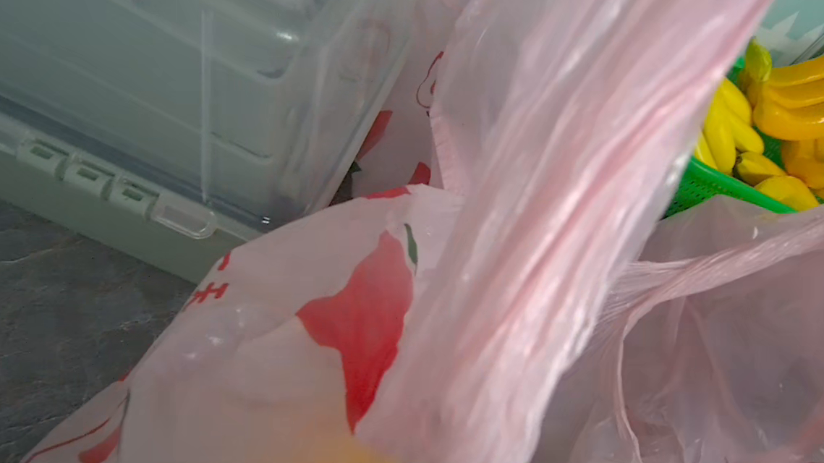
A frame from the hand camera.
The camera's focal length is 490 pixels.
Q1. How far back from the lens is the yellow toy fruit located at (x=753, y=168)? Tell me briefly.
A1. Looking through the camera, the yellow toy fruit located at (x=753, y=168) is about 0.586 meters away.

